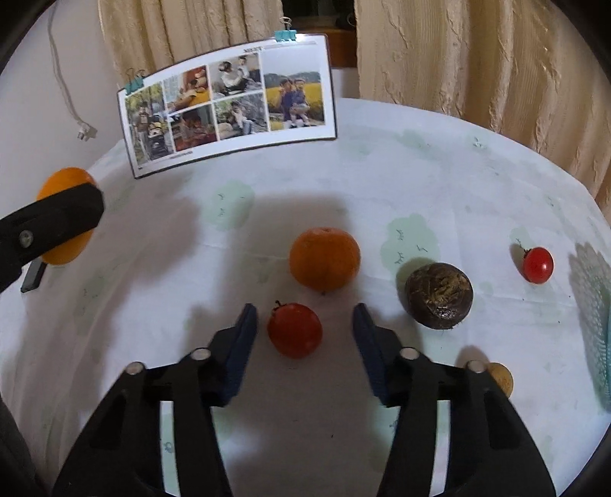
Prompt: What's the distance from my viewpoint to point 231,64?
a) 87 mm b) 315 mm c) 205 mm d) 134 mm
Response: c)

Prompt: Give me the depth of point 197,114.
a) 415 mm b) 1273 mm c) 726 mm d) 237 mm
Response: d)

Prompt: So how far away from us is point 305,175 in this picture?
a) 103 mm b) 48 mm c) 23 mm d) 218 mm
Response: d)

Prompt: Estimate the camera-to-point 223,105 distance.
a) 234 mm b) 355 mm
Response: a)

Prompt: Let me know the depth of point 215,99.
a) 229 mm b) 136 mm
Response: a)

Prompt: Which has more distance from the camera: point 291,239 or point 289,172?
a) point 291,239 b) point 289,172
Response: b)

